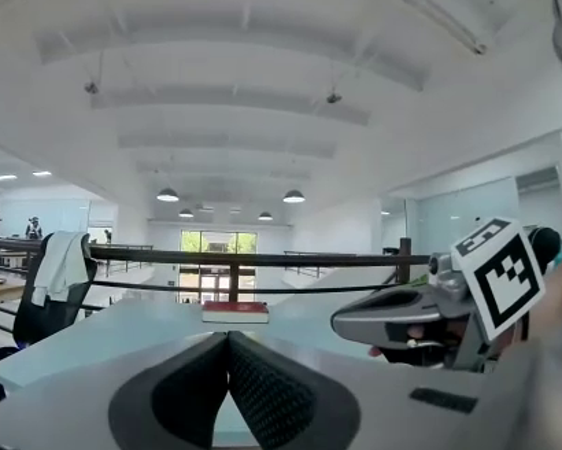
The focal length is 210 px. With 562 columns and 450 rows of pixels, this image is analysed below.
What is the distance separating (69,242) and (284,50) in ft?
11.280

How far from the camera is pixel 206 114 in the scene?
3.921 m

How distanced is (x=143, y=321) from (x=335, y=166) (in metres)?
5.960

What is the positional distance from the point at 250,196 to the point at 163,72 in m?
4.457

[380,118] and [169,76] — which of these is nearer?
[169,76]

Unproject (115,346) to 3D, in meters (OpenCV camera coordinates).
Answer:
(-0.453, 0.355, 0.409)

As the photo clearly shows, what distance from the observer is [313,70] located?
3.045 m

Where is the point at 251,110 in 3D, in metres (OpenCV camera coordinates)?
(-0.521, -2.391, 3.998)

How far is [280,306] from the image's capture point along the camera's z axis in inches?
43.62

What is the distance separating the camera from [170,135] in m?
4.360

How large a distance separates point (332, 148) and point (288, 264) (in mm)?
4971

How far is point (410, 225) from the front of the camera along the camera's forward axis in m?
5.097

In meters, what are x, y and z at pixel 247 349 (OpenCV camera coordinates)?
(-0.013, 0.057, 0.085)

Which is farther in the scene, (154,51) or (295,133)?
(295,133)

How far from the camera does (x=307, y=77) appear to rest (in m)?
3.226

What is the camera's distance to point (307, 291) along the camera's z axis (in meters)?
1.456

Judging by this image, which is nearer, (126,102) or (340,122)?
(126,102)

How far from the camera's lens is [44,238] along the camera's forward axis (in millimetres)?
717

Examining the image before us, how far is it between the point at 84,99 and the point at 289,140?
15.440 ft

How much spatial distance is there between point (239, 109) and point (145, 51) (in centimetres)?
209.1

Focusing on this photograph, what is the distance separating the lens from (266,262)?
133.4cm

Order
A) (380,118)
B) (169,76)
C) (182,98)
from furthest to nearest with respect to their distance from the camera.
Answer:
1. (380,118)
2. (182,98)
3. (169,76)

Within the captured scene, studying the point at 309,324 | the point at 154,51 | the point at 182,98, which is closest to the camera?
the point at 309,324
